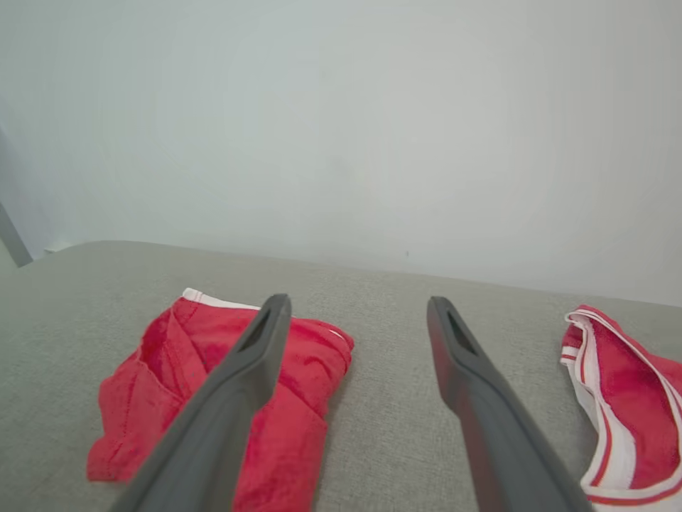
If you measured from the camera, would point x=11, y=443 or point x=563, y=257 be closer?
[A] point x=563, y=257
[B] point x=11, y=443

[B]

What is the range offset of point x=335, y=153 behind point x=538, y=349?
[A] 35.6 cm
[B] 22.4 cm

[A]

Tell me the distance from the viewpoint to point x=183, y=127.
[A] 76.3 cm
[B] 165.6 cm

[A]

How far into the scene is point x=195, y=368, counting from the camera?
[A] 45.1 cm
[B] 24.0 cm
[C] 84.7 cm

[B]

